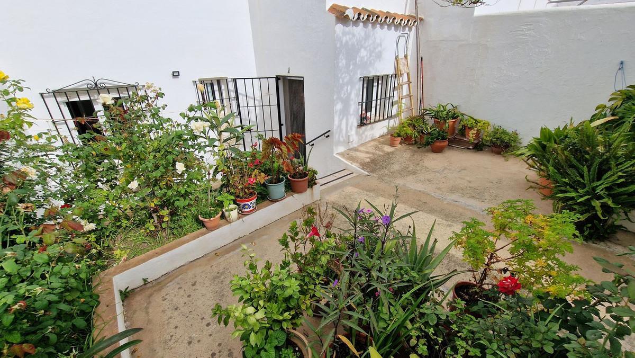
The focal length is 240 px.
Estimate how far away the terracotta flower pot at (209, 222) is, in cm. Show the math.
Edge pixels: (198, 217), (220, 217)
Physical size ≈ 23.2 cm
Apparent size = 220 - 198 = 22 px
Depth = focal length × physical size / apparent size = 240 × 23.2 / 22 = 253.1 cm
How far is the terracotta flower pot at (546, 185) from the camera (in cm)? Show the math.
Edge pixels: (545, 177), (545, 196)
Physical size ≈ 25.4 cm
Apparent size = 196 - 177 = 19 px
Depth = focal length × physical size / apparent size = 240 × 25.4 / 19 = 320.8 cm
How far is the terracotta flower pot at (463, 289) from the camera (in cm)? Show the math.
Edge pixels: (452, 291), (475, 291)
Physical size ≈ 16.5 cm
Apparent size = 475 - 452 = 23 px
Depth = focal length × physical size / apparent size = 240 × 16.5 / 23 = 172.2 cm
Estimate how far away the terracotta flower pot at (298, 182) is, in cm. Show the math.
Edge pixels: (298, 173), (298, 193)
Physical size ≈ 26.7 cm
Apparent size = 193 - 173 = 20 px
Depth = focal length × physical size / apparent size = 240 × 26.7 / 20 = 320.4 cm
